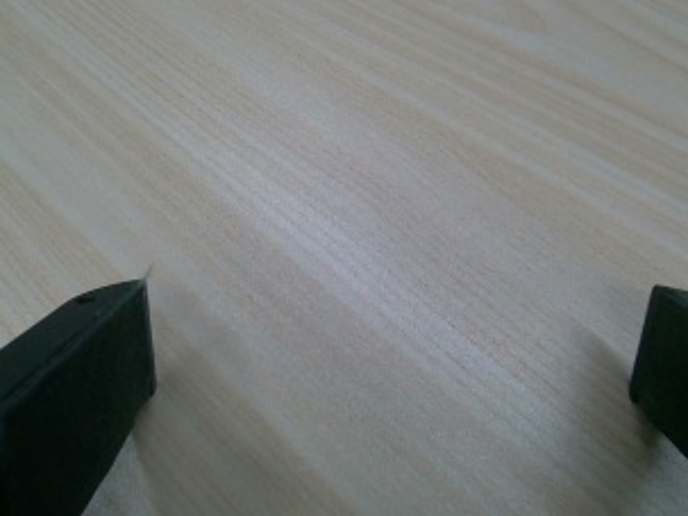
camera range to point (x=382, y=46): 14.1 cm.
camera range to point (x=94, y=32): 14.4 cm.
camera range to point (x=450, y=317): 10.4 cm.
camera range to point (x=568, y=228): 11.4 cm.
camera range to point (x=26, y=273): 10.8 cm.
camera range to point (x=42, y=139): 12.5 cm.
